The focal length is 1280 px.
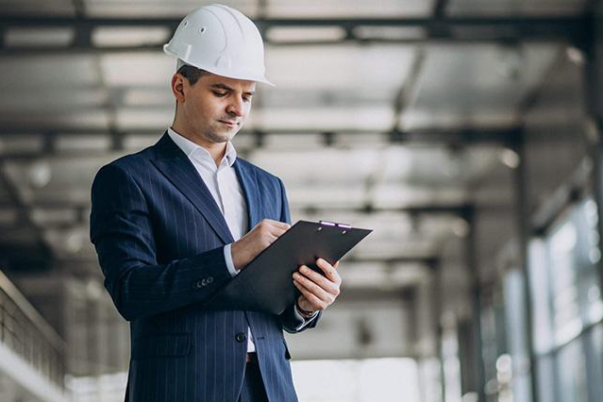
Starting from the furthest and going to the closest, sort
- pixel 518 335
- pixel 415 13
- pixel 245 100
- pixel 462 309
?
1. pixel 462 309
2. pixel 518 335
3. pixel 415 13
4. pixel 245 100

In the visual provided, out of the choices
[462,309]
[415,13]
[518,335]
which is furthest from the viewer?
[462,309]

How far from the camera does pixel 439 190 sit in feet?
65.1

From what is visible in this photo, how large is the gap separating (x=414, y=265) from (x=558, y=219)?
32.9ft

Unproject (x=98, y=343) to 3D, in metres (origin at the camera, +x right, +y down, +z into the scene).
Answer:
(-4.10, 2.89, 25.82)

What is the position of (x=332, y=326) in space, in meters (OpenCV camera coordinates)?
(0.69, 2.79, 28.27)

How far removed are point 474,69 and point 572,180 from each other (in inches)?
66.6

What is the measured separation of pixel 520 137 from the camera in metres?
16.4

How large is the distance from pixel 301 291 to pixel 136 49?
9.91 metres

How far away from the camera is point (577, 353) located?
49.2ft

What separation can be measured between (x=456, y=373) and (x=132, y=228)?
70.3 ft

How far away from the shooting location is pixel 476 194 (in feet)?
65.2

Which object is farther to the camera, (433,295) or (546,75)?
(433,295)

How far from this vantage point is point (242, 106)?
273 centimetres

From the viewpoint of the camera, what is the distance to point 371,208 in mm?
20292

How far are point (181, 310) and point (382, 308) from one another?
25.9m

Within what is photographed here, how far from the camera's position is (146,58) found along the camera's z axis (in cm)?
1341

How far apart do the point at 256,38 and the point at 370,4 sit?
9734mm

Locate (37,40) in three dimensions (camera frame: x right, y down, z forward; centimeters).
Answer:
(-263, -160, 1273)

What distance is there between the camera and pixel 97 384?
81.9ft

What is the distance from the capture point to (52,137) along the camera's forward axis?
1563 centimetres

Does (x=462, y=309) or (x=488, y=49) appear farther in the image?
(x=462, y=309)

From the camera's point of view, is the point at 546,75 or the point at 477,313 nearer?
the point at 546,75
